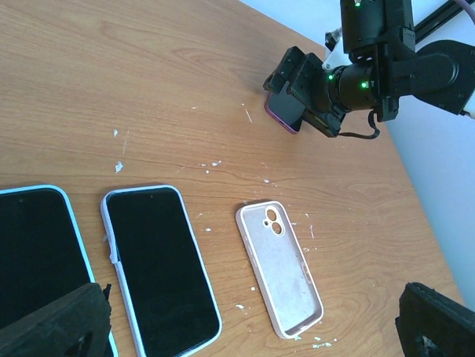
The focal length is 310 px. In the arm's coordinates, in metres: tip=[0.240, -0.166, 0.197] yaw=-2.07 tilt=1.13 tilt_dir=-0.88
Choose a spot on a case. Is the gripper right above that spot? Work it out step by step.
Case: at (286, 285)
Where the gripper would land: (93, 348)
Gap right in the image ≈ 0.192 m
Gap up in the image ≈ 0.078 m
Image right, in the arm's axes = (cos(yaw), sin(yaw)) = (cos(-2.07), sin(-2.07)) = (-0.479, -0.878)
Image up, in the arm's axes = (-sin(yaw), cos(yaw)) = (0.878, -0.479)
Move = gap right × image right + gap up × image up = 0.192 × (-0.479, -0.878) + 0.078 × (0.878, -0.479) = (-0.023, -0.206) m
Goal = tip + move = (0.240, -0.166) + (-0.023, -0.206) = (0.217, -0.372) m
Distance to move = √((-0.023)² + (-0.206)²) = 0.207 m
Lined up (within 0.02 m)? 0.207 ≥ 0.02, so no
